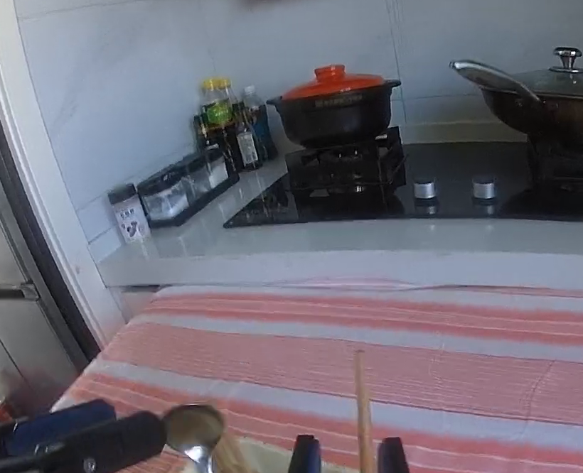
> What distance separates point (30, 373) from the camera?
107.0 cm
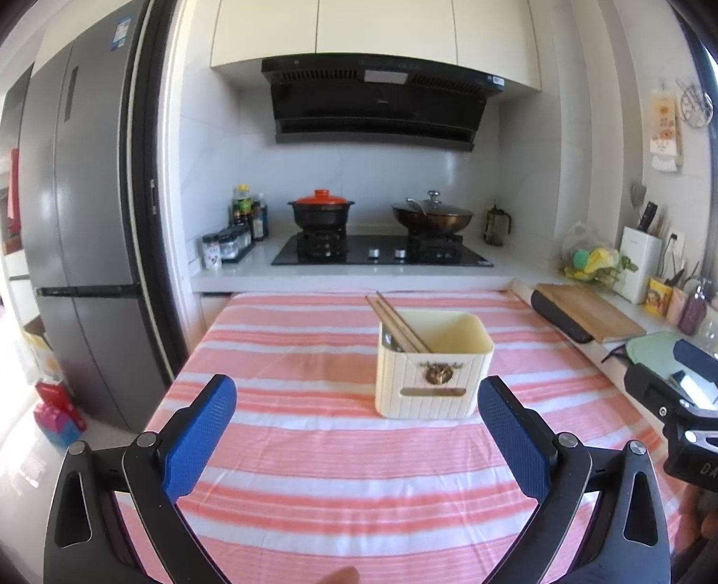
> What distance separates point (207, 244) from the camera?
80.1 cm
